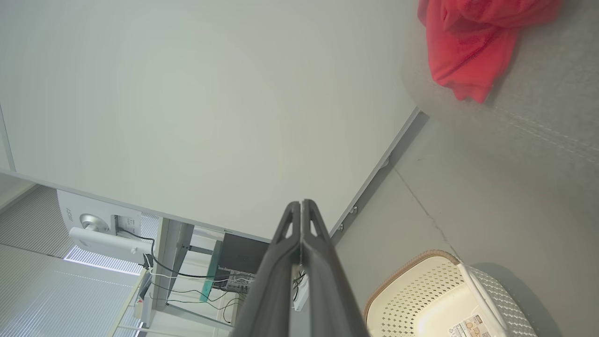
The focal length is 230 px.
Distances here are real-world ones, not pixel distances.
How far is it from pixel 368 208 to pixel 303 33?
2.186 ft

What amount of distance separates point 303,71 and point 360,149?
1.046 ft

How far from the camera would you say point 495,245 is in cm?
47.4

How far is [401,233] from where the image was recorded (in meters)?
0.735

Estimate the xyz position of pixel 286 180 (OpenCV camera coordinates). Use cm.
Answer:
(-4.5, -2.6, 85.0)

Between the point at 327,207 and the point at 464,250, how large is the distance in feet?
1.619

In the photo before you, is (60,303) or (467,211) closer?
(467,211)

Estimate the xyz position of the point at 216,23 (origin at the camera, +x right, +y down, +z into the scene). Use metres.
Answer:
(-0.209, -0.418, 0.572)

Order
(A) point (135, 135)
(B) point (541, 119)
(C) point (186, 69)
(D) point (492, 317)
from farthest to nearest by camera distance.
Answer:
(A) point (135, 135) > (C) point (186, 69) > (D) point (492, 317) > (B) point (541, 119)

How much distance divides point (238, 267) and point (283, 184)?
1.059m

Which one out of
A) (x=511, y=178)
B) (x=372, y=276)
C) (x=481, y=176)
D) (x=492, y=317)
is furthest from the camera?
(x=372, y=276)

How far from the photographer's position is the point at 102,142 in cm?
70.3

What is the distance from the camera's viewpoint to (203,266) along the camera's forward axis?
2.638m

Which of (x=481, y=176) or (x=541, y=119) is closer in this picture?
(x=541, y=119)

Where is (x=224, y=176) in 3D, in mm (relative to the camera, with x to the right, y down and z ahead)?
(-265, -42, 818)

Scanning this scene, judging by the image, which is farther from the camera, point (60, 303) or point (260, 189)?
point (60, 303)

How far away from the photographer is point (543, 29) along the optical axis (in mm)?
160

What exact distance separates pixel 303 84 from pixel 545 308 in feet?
2.360

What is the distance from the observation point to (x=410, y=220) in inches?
28.24

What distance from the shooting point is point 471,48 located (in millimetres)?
203

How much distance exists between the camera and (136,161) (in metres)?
0.757

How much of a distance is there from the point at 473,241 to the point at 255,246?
171.8 cm

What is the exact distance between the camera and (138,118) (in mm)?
680
